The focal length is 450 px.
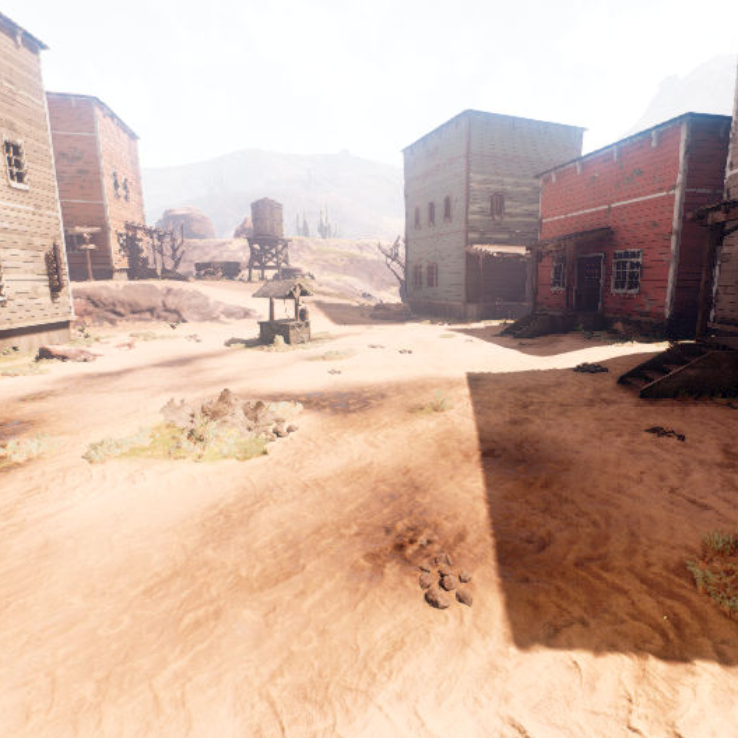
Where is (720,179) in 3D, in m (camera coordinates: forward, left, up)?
(13.22, -11.07, 5.97)

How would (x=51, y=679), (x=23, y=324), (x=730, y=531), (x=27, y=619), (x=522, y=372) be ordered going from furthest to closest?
1. (x=23, y=324)
2. (x=522, y=372)
3. (x=730, y=531)
4. (x=27, y=619)
5. (x=51, y=679)

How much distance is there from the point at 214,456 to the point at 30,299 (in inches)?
581

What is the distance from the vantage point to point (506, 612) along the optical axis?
330 cm

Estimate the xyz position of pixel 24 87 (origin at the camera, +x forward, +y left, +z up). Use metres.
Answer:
(16.33, 12.21, 10.07)

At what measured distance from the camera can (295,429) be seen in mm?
7206

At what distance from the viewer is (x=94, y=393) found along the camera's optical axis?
10268 millimetres

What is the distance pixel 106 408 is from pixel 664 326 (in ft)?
51.9

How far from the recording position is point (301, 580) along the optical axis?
12.4 ft

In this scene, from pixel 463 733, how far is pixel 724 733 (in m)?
1.41

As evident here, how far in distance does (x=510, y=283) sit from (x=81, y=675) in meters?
26.0

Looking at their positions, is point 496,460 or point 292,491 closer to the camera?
point 292,491

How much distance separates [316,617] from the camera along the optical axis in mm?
3366

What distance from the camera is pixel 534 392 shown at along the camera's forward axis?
911 centimetres

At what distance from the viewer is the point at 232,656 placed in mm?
3060

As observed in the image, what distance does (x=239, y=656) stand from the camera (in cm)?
306

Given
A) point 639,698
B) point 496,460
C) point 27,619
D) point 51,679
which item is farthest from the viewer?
point 496,460

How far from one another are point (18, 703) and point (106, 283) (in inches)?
1062

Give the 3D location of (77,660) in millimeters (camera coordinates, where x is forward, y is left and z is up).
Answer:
(3105, 1885, -1890)

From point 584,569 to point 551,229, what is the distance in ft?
63.0

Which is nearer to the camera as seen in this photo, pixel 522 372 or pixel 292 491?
pixel 292 491

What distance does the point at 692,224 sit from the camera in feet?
43.8

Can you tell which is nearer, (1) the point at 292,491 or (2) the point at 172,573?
(2) the point at 172,573
